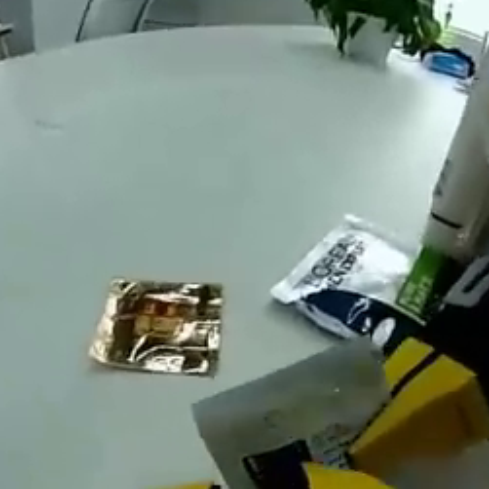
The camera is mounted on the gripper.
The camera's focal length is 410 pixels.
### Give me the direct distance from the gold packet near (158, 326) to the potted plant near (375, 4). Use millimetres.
964 millimeters.

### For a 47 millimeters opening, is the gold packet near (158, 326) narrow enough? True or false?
False.

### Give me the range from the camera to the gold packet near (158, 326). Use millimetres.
211 millimeters.

